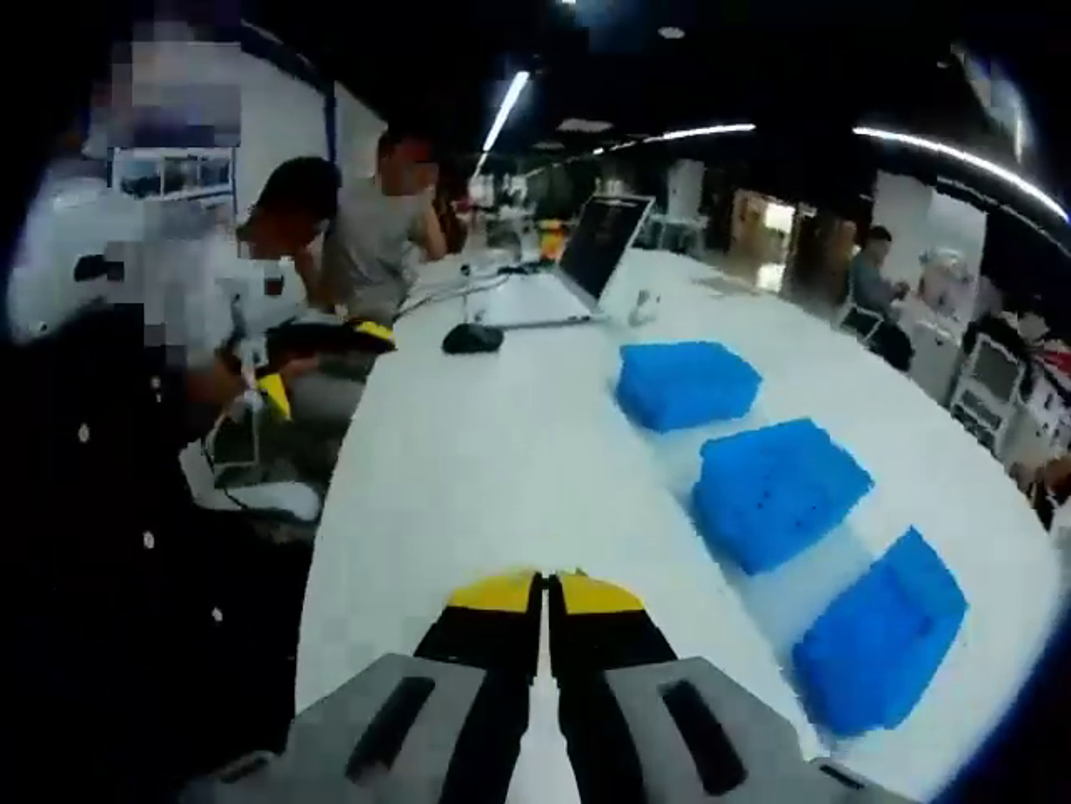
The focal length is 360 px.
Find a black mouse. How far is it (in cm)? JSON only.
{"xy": [471, 339], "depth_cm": 54.0}
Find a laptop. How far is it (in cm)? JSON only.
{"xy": [556, 297], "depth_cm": 76.1}
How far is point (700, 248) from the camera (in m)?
4.04
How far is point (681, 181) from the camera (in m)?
3.77
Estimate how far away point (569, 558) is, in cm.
25.2
